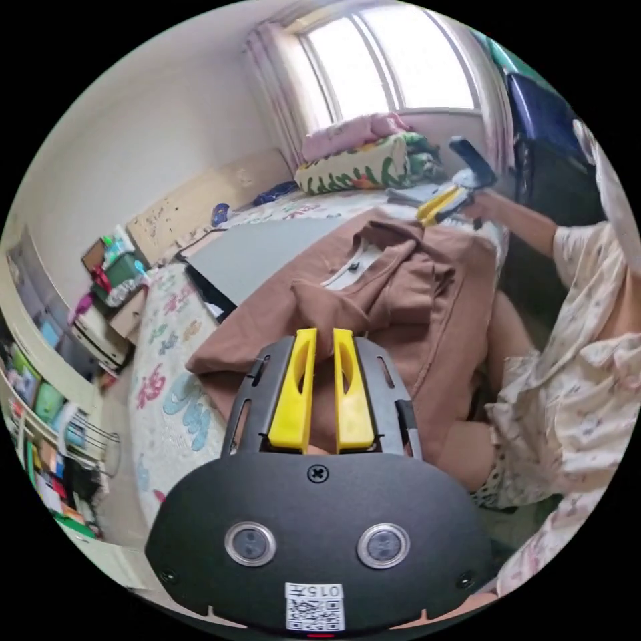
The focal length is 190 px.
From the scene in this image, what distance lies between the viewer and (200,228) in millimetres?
1418

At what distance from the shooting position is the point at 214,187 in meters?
1.453

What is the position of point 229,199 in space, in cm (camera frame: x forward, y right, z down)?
(160.1, -101.6, -137.7)

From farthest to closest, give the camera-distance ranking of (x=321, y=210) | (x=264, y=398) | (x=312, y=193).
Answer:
(x=312, y=193) > (x=321, y=210) > (x=264, y=398)

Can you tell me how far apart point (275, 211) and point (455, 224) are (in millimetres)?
1031

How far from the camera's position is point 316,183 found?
110.0 centimetres

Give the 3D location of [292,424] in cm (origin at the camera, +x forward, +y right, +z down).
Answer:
(6.6, -1.2, 3.7)

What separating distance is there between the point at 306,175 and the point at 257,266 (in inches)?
45.47

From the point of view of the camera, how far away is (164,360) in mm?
353

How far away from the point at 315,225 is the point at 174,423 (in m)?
0.658

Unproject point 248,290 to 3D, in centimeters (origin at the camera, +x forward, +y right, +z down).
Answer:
(40.5, -17.0, -8.4)

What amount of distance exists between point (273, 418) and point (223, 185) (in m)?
2.375

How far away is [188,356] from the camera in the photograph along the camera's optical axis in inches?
13.02

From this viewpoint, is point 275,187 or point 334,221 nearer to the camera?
point 334,221

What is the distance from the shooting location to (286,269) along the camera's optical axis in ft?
1.237

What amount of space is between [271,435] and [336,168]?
1344mm

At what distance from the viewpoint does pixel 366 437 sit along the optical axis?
0.200ft

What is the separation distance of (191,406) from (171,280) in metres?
0.966

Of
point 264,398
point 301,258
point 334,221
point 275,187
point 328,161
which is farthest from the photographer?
point 275,187

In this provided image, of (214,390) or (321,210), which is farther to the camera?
(321,210)

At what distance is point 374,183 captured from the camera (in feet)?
2.758

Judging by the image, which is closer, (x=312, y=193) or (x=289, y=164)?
(x=312, y=193)

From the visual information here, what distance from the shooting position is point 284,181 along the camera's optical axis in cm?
186.5
